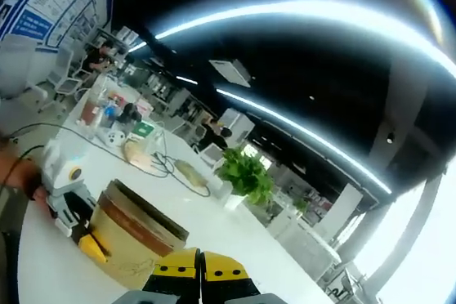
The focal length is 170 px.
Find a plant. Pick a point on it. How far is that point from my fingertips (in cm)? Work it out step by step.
Where the fingertips would meet: at (221, 237), depth ≈ 12.8 cm
Plant: at (242, 169), depth ≈ 82.8 cm
Ahead = object depth − fingertip depth = 82.8 − 12.8 = 70.0 cm
Right of the fingertips ≈ 15.9 cm
Down from the fingertips ≈ -4.2 cm
Distance = √(ahead² + right² + down²) = √(70.0² + 15.9² + (-4.2)²) = 71.9 cm
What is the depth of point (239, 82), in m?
3.966
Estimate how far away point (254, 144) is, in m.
5.792
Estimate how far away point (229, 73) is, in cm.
383.2
